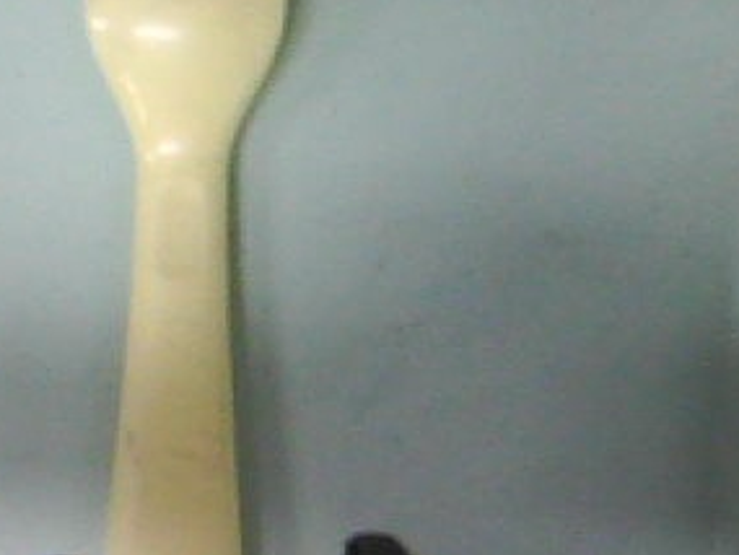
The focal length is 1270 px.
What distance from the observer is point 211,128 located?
0.558ft

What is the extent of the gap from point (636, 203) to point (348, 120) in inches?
1.59

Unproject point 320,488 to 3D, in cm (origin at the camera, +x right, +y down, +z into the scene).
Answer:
(-0.7, 2.9, 17.5)

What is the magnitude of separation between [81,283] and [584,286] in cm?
6.8

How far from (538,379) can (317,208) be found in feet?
0.125

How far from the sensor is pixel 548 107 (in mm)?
178

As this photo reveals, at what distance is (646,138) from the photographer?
0.588ft

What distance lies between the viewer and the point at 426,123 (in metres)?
0.176

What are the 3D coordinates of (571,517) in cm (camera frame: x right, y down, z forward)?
(2.7, 3.3, 17.9)

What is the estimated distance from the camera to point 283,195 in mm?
174

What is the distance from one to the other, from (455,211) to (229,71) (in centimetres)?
3.6

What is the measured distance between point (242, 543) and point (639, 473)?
55mm

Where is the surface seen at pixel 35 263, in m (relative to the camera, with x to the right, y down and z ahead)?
(-0.046, -0.002, 0.170)

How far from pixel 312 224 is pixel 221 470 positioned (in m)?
0.036

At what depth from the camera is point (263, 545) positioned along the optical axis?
0.175 m

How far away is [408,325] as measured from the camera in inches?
6.94

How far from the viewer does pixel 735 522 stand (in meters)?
0.179

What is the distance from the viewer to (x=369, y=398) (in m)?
0.176
